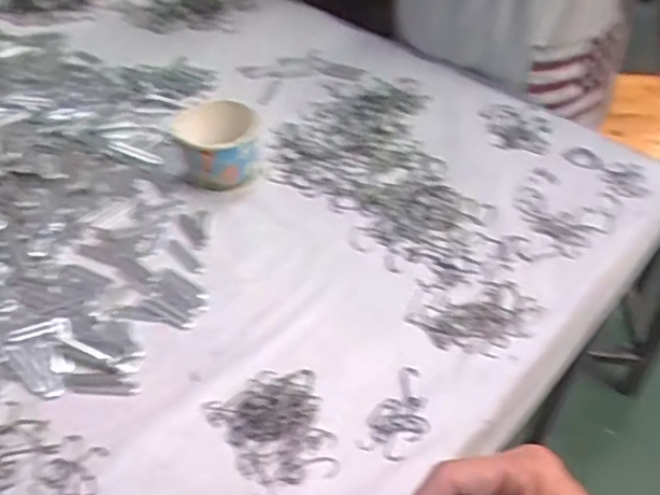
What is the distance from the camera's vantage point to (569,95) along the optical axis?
0.947 m

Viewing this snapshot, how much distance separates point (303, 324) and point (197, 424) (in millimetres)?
131

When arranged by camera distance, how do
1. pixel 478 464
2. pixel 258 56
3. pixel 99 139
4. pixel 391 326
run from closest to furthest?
pixel 478 464
pixel 391 326
pixel 99 139
pixel 258 56

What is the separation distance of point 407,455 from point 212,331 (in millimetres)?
212

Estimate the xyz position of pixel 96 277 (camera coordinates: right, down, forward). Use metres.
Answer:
(-0.235, 0.030, 0.642)

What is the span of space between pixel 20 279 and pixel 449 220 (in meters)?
0.450

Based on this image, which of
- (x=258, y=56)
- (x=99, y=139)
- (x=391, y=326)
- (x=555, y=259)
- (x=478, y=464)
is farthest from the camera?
(x=258, y=56)

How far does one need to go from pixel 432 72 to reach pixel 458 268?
37.0 centimetres

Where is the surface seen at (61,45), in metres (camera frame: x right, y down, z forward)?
(-0.407, -0.306, 0.967)

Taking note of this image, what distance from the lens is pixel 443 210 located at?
2.327 ft

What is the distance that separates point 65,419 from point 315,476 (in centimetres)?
21.6

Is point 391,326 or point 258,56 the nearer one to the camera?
point 391,326

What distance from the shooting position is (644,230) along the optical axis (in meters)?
0.733

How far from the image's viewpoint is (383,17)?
101.8cm

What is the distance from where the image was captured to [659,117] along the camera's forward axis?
122.3cm

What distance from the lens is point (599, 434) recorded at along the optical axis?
144.0cm

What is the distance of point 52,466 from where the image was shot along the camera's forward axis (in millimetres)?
505

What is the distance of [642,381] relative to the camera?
149.8cm

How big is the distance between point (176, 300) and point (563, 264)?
0.395 metres

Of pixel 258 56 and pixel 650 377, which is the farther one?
pixel 650 377

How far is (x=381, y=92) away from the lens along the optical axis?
86.9 centimetres

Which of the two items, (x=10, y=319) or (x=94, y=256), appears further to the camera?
(x=94, y=256)

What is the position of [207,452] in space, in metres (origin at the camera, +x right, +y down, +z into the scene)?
(-0.098, 0.164, 0.512)
